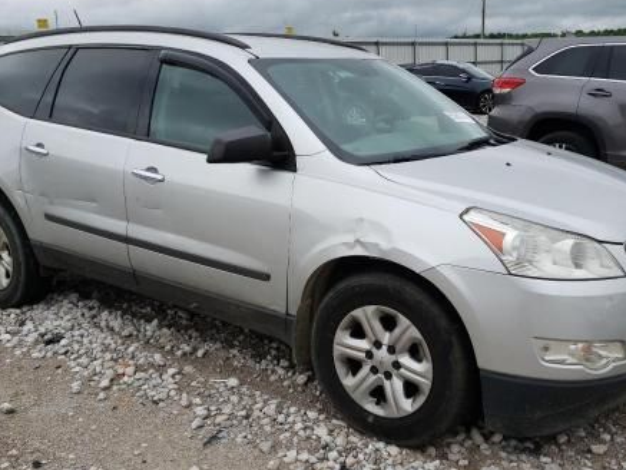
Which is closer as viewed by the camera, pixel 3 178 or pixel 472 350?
pixel 472 350

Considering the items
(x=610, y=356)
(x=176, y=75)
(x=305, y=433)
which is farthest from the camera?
(x=176, y=75)

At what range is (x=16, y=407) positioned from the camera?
367 cm

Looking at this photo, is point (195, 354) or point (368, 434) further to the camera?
point (195, 354)

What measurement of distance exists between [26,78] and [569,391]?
3832 millimetres

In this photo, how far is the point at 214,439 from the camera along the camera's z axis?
10.9ft

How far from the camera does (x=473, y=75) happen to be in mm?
19029

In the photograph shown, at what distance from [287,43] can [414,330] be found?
198 centimetres

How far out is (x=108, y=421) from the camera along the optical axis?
352cm

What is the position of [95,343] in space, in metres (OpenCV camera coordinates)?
(-1.30, 0.65, 4.35)

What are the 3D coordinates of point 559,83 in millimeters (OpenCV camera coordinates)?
(2682, -1643, 7963)

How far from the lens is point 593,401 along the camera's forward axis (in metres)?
2.84

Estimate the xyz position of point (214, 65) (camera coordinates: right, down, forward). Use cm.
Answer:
(-51, -87, 376)

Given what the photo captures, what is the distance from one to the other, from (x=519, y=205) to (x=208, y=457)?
171 centimetres

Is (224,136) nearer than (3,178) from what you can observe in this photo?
Yes

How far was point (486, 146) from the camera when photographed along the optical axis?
12.9ft

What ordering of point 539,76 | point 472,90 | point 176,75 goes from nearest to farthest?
point 176,75 < point 539,76 < point 472,90

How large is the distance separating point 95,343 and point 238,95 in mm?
1772

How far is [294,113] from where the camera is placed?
3464 mm

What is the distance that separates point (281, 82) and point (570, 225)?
1571 millimetres

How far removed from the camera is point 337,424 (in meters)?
3.39

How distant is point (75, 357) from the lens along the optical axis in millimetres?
4226

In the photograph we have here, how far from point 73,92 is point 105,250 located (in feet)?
3.33
